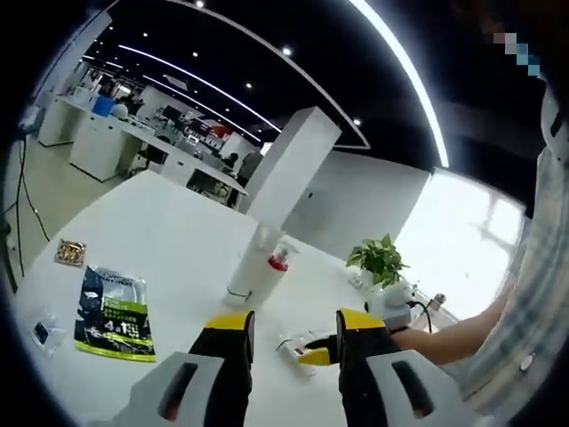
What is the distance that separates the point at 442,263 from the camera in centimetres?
175.6

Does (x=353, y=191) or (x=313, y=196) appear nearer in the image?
(x=353, y=191)

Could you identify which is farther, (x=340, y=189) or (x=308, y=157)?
(x=340, y=189)

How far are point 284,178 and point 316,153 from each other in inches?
27.44

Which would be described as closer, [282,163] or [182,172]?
[182,172]

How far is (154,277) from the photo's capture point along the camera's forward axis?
0.264 m

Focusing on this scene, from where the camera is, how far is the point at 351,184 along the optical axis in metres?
3.196

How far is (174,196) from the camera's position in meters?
0.694

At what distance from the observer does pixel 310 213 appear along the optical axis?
3.616 meters

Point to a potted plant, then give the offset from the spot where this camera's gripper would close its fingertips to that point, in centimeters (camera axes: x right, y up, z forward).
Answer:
[380, 260], offset (50.6, -14.8, 85.7)

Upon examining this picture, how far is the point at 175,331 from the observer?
7.91 inches

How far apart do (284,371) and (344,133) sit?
364.2cm

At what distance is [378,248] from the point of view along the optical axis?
1.140 metres

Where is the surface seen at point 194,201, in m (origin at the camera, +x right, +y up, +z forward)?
(-0.464, 0.113, 0.794)

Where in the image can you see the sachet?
[111,302]

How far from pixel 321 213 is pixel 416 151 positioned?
6.741ft

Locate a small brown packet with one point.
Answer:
(69, 252)

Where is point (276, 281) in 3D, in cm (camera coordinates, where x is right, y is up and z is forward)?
(-3.3, -10.9, 35.3)

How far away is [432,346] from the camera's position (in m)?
0.168

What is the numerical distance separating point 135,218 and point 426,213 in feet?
9.389
